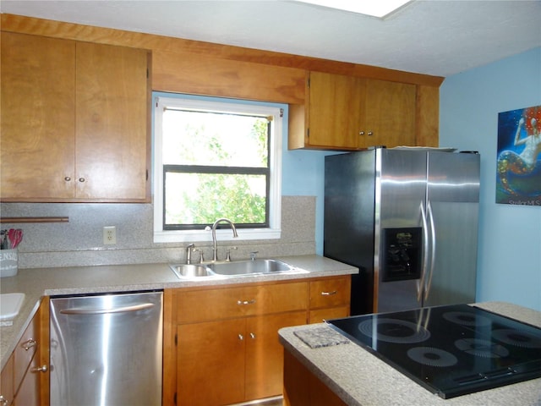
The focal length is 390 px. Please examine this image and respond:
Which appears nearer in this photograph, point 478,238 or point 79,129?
point 79,129

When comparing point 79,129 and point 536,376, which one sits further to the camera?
point 79,129

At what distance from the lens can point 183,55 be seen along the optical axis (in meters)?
2.43

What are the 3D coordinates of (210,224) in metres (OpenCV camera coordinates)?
(-0.45, 0.16, 2.88)

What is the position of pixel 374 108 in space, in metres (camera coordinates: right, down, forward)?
(0.79, -0.71, 2.95)

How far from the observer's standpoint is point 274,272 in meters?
2.45

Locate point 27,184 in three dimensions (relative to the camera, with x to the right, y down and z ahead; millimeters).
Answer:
(-1330, -99, 2127)

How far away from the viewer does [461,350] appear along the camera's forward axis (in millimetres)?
1156

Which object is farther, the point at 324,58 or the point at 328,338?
the point at 324,58

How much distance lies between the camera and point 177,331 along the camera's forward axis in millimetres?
2176

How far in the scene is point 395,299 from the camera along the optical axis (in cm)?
255

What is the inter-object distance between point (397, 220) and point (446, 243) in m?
0.43

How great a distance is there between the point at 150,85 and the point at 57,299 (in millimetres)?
1321

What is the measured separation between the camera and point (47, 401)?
193 centimetres

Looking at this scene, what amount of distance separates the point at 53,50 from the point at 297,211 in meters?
1.92

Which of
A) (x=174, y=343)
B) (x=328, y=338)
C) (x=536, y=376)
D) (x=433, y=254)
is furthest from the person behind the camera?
(x=433, y=254)

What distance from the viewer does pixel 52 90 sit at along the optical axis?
216 centimetres

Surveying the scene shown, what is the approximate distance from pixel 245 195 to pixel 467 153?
1608 millimetres

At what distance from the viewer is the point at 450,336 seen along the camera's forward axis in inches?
50.3

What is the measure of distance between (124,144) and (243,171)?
3.06 ft

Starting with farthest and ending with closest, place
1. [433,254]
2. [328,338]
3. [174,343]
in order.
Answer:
[433,254], [174,343], [328,338]

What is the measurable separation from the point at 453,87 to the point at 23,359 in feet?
10.7

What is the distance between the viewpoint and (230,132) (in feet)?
9.61
